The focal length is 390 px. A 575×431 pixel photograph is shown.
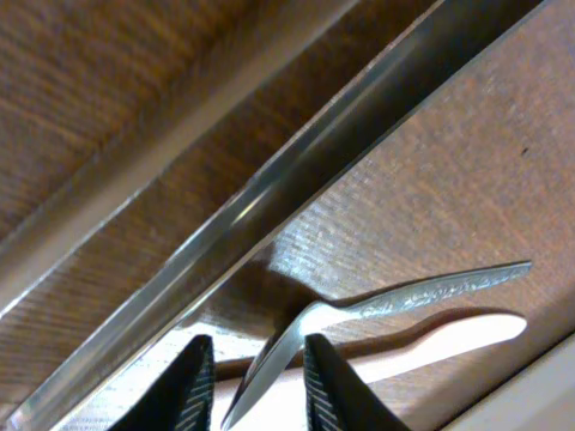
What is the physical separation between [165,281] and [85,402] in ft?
0.134

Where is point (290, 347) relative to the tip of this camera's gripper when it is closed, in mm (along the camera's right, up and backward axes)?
(8, -5, -21)

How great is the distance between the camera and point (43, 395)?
0.090 metres

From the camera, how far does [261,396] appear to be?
122 millimetres

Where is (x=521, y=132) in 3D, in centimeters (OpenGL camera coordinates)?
(6.0, 2.1, -10.3)

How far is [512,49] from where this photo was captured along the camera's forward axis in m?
0.085

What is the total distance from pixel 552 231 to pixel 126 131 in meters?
0.148

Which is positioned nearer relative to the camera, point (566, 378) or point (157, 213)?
point (157, 213)

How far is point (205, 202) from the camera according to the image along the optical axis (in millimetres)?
76

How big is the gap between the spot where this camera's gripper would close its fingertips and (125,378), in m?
0.037

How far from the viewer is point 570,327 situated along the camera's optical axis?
0.228 m

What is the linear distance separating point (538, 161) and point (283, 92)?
8.5 centimetres

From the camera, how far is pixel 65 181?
2.45 inches

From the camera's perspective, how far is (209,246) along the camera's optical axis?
8.1 centimetres

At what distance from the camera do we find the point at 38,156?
0.058 metres

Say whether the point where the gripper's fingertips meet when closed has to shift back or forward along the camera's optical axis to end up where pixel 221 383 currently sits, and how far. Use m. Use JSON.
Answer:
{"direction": "forward", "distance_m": 0.021}

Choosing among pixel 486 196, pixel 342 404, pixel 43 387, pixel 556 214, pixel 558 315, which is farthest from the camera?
pixel 558 315

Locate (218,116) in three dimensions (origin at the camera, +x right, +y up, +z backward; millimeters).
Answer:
(-12, 17, -66)

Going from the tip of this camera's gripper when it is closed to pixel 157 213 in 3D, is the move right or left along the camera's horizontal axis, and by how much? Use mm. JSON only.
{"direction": "left", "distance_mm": 18}

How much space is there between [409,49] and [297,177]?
0.031 meters

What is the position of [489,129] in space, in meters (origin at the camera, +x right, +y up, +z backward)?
(0.049, 0.021, -0.097)

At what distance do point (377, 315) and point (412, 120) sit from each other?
0.070m

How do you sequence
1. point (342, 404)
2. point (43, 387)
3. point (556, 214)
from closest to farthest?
point (342, 404)
point (43, 387)
point (556, 214)

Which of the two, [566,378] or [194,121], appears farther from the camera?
[566,378]

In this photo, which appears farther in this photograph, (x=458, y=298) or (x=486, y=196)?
(x=458, y=298)

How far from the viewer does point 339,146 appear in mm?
78

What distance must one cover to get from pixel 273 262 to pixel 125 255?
0.115 feet
